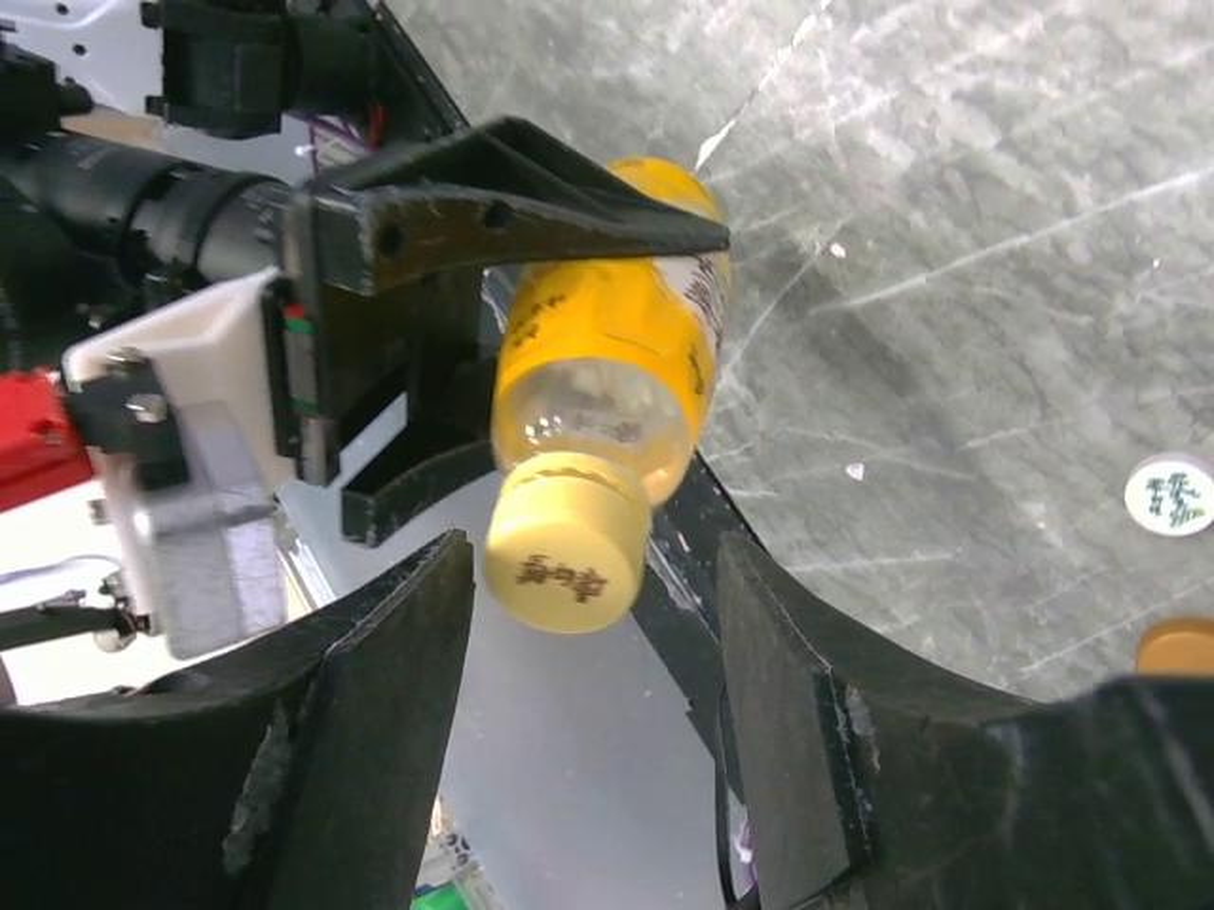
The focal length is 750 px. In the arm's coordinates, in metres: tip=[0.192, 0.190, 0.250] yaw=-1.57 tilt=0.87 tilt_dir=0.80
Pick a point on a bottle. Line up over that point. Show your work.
Bottle: at (613, 340)
Going straight down, the gripper lands at: (594, 544)
Error right in the image ~ -0.020 m (measured parallel to the ground, though from here the point appears right of the landing spot)
Error up in the image ~ 0.035 m
Image right, in the arm's axes = (cos(yaw), sin(yaw)) = (cos(-1.57), sin(-1.57)) = (0.001, -1.000)
Image up, in the arm's axes = (-sin(yaw), cos(yaw)) = (1.000, 0.001)
Move = error right * image right + error up * image up = -0.020 * (0.001, -1.000) + 0.035 * (1.000, 0.001) = (0.035, 0.020) m
Goal = tip + move = (0.192, 0.190) + (0.035, 0.020) = (0.227, 0.210) m
Distance to move = sqrt(0.035**2 + 0.020**2) = 0.040 m
Lined up before the move (within 0.02 m)? 0.040 >= 0.02, so no
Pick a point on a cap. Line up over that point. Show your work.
Cap: at (571, 516)
Going straight down, the gripper lands at: (594, 544)
Error right in the image ~ 0.008 m (measured parallel to the ground, though from here the point appears left of the landing spot)
Error up in the image ~ 0.013 m
Image right, in the arm's axes = (cos(yaw), sin(yaw)) = (cos(-1.57), sin(-1.57)) = (0.001, -1.000)
Image up, in the arm's axes = (-sin(yaw), cos(yaw)) = (1.000, 0.001)
Move = error right * image right + error up * image up = 0.008 * (0.001, -1.000) + 0.013 * (1.000, 0.001) = (0.013, -0.008) m
Goal = tip + move = (0.192, 0.190) + (0.013, -0.008) = (0.205, 0.182) m
Distance to move = sqrt(0.013**2 + (-0.008)**2) = 0.015 m
Lined up before the move (within 0.02 m)? 0.015 < 0.02, so yes
